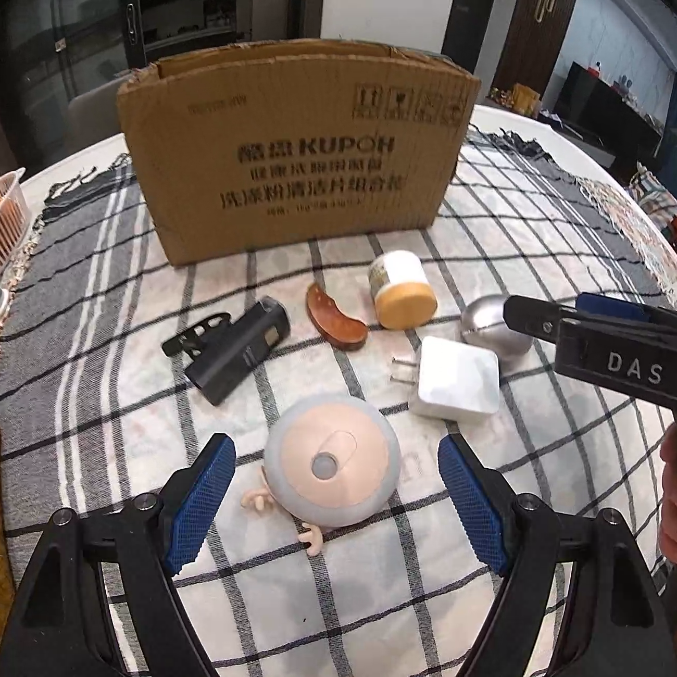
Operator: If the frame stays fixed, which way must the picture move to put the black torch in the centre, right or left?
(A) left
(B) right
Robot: B
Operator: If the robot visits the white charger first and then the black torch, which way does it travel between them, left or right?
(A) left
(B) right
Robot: A
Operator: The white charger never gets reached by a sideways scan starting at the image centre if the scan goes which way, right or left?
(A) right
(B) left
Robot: B
